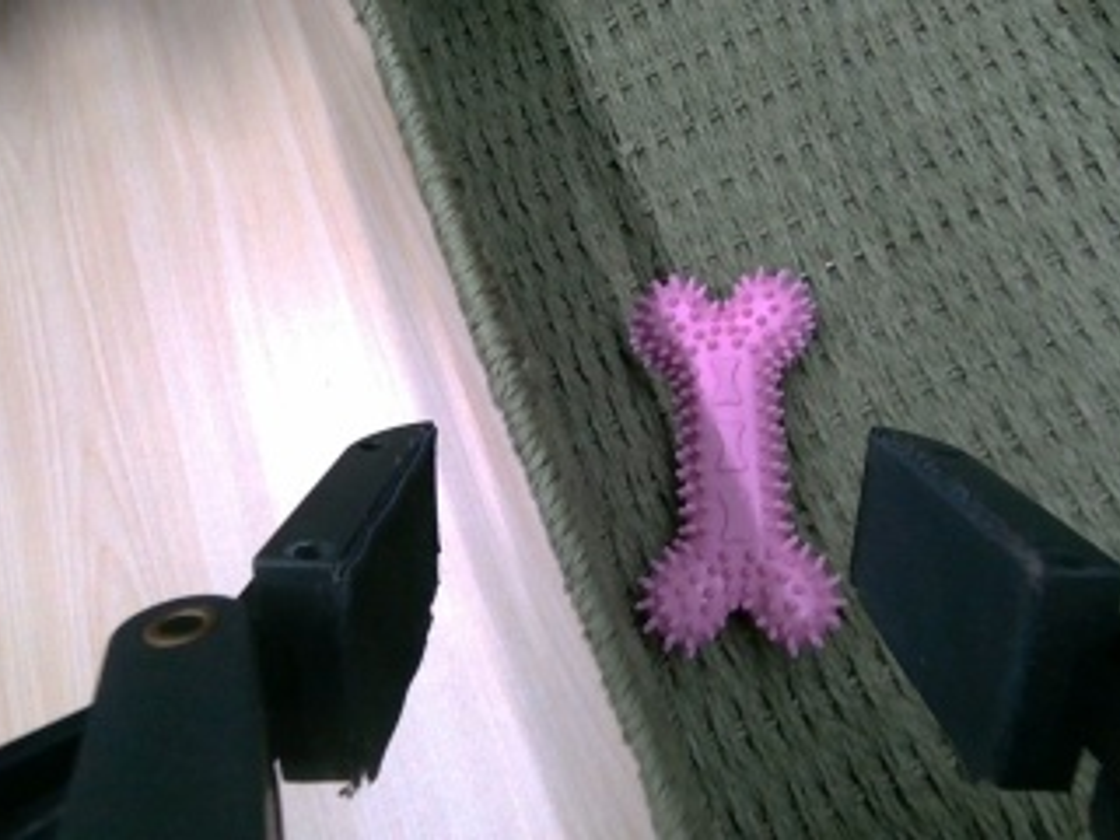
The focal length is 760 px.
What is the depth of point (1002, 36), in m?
0.277
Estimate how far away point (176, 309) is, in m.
0.307
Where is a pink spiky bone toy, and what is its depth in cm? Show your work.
Position in the image: (733, 463)
Edge pixels: (728, 297), (740, 611)
Size in pixels = sqrt((740 - 728)**2 + (611 - 297)**2) = 314 px
Real size ~ 9.6 cm
Distance = focal length * real size / size in pixels = 760 * 9.6 / 314 = 23.2 cm
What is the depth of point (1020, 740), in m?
0.071
